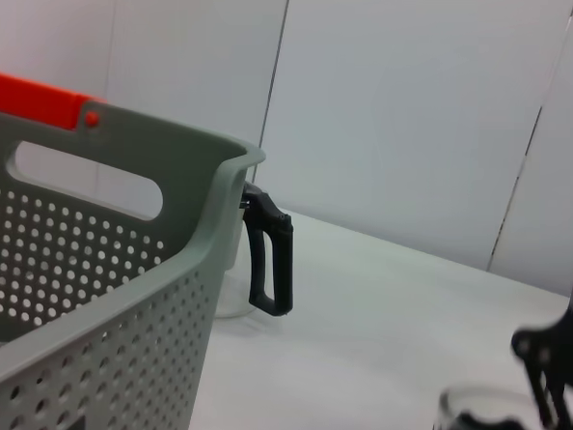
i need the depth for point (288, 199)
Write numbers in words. thirty-seven inches
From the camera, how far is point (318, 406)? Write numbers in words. seventeen inches
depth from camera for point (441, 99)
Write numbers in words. thirty-three inches
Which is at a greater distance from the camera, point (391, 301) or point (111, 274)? point (391, 301)
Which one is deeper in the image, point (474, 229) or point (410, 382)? point (474, 229)
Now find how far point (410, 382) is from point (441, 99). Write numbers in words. nineteen inches
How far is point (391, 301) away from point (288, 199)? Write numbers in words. thirteen inches
